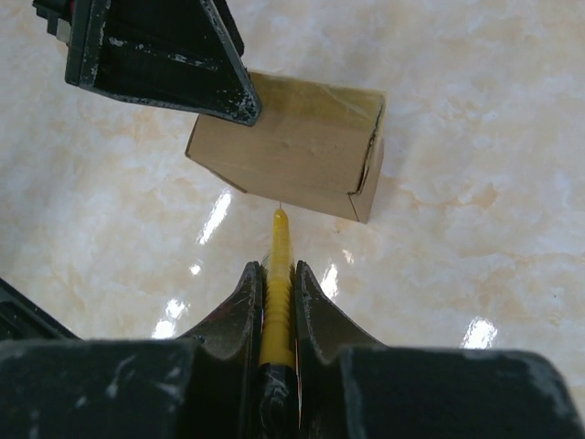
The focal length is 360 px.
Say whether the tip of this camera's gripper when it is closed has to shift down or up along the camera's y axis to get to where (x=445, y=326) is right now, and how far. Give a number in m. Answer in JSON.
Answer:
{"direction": "down", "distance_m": 0.058}

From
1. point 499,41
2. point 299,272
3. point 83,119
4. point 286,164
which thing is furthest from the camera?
point 83,119

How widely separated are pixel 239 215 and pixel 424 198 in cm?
15.7

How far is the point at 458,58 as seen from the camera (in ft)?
0.968

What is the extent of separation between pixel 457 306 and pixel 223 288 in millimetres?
191

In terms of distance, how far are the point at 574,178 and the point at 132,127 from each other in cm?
39.0

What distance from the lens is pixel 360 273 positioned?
11.36 inches

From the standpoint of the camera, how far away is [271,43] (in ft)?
1.113

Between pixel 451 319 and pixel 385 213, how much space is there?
0.310 ft

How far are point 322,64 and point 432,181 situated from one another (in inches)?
5.69

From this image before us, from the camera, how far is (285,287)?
0.386 feet

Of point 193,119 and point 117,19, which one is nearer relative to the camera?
point 117,19

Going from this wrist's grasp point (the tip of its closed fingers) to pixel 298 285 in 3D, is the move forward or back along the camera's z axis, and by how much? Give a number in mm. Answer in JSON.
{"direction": "back", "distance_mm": 33}

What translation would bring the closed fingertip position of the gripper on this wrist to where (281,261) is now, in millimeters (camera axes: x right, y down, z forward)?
(0, -6, -14)

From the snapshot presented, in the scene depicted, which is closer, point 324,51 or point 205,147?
point 205,147

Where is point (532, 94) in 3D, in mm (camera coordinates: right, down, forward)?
(188, -100, 277)

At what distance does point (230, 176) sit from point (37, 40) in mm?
350

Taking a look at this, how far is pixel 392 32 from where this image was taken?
0.312m

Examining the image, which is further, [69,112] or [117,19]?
[69,112]

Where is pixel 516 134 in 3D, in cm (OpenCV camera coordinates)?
(17.4, -6.8, 27.6)

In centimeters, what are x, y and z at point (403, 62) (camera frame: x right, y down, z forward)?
(9.6, -13.7, 30.6)

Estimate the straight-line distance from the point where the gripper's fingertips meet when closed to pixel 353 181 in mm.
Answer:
74

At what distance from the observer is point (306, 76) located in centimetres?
32.5

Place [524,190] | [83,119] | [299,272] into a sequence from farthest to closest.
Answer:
1. [83,119]
2. [524,190]
3. [299,272]

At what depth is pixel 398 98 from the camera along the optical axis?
30.2 centimetres

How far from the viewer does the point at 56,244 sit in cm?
36.5

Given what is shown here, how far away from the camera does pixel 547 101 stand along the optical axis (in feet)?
0.898
